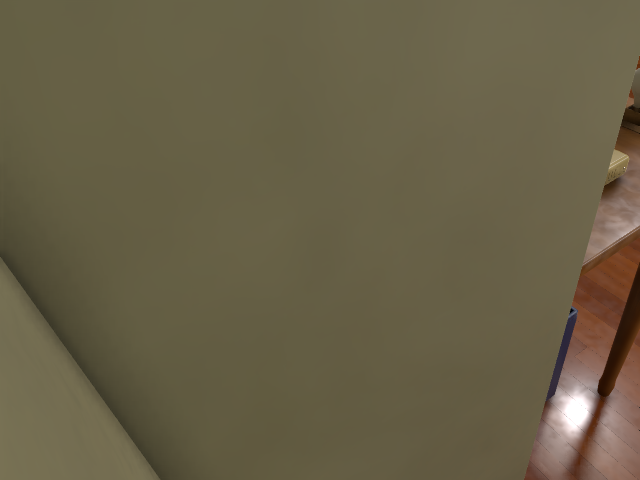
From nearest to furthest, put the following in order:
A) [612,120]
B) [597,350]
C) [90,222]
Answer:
[90,222]
[612,120]
[597,350]

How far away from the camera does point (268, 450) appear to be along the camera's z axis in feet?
1.797

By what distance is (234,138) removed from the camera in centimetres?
33.7

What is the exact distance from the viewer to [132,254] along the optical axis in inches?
13.45

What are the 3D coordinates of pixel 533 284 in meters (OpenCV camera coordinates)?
(0.265, 0.055, 0.675)

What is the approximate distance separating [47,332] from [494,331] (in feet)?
1.748

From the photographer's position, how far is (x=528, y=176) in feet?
1.769

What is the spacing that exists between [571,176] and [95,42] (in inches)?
19.56

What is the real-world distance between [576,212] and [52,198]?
1.836ft

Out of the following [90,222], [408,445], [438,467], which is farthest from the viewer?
[438,467]

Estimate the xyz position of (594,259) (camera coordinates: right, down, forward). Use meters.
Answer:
(0.411, 0.029, 0.813)

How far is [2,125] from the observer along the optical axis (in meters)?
0.264

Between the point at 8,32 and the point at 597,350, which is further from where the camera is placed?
the point at 597,350

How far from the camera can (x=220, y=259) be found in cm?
38.2

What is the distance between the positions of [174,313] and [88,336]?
5.8 centimetres

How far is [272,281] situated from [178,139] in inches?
5.75

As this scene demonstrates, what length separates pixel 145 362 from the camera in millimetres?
396

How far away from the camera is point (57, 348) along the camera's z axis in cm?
32.1

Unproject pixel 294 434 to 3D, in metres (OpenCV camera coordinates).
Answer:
(-0.026, 0.200, 0.558)

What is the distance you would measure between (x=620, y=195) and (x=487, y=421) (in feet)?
1.425

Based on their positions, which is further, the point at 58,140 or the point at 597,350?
the point at 597,350

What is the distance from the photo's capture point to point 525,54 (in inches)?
17.37

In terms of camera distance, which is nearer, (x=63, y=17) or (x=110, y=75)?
(x=63, y=17)
